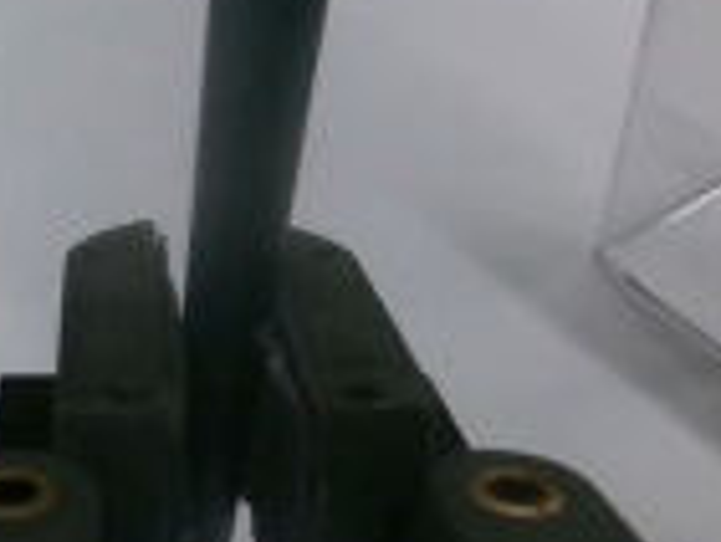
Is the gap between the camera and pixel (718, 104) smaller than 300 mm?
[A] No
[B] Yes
B
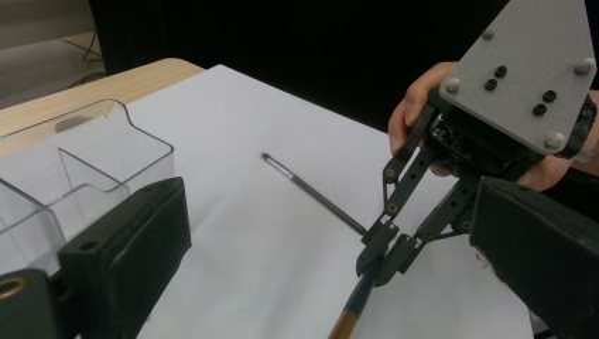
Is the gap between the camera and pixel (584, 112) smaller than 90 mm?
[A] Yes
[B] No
B
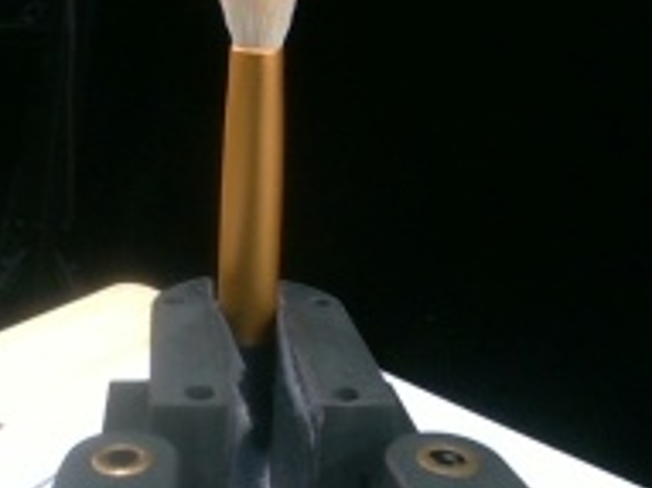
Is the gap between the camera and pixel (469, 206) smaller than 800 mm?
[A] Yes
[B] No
B
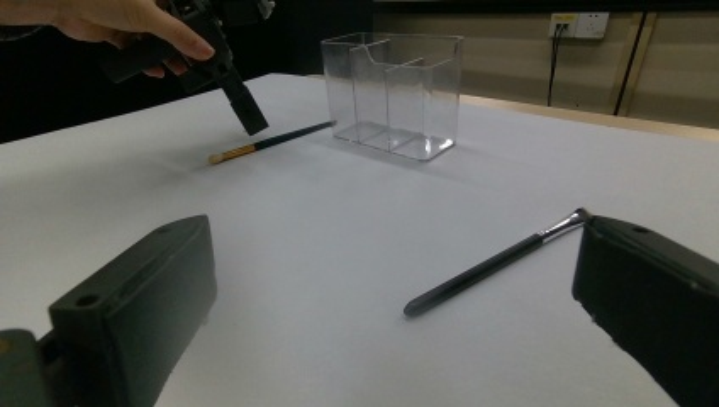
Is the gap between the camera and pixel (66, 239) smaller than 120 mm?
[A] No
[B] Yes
A
